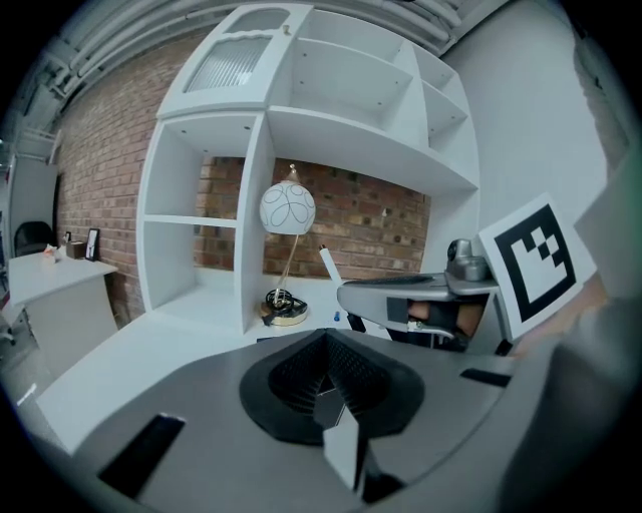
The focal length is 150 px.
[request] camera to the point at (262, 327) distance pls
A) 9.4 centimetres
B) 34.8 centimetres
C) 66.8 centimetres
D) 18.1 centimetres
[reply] B) 34.8 centimetres
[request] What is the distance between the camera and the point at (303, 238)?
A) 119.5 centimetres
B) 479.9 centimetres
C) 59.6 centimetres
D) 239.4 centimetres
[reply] C) 59.6 centimetres
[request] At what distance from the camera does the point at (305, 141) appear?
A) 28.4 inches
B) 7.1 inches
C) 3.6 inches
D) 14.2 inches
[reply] D) 14.2 inches
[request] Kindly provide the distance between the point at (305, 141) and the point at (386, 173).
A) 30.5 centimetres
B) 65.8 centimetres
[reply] A) 30.5 centimetres
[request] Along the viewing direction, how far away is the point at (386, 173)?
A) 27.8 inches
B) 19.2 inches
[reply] B) 19.2 inches
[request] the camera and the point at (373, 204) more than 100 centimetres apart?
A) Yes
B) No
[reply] B) No
